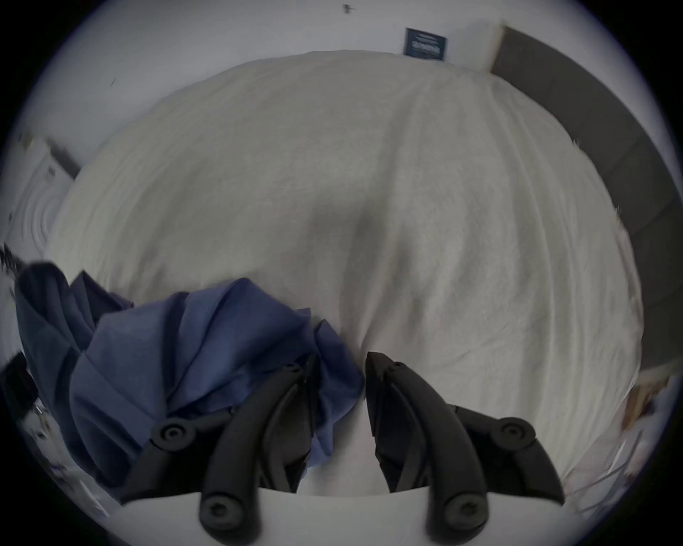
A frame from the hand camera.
> closer one? the spot at 493,207 / the spot at 429,392
Use a full sentence.
Looking at the spot at 493,207 and the spot at 429,392, the camera sits closer to the spot at 429,392.
> i need the depth for the spot at 502,281
(Unit: millimetres) Roughly is fine. Use a full sentence.
Judging by eye, the spot at 502,281 is 126 mm from the camera.
> please estimate depth for the spot at 429,368
(Unit: millimetres) Roughly is fine. Use a full sentence.
The z-distance from the camera to the spot at 429,368 is 110 mm.
> Please tell me the depth of the spot at 364,171 as seen from the camera. (Unit: millimetres) Roughly is fine. Use a full sentence.
The estimated depth of the spot at 364,171 from the camera is 153 mm.
> What's the depth to the spot at 280,185 in millimetres? Roughly is fine. Use a full sentence.
The camera sees the spot at 280,185 at a depth of 150 mm.
> Give me the direct distance from the spot at 293,223 to the spot at 280,185. (Unit: millimetres) Roughly is fine. Use a full sentence.
The estimated distance from the spot at 280,185 to the spot at 293,223 is 41 mm.
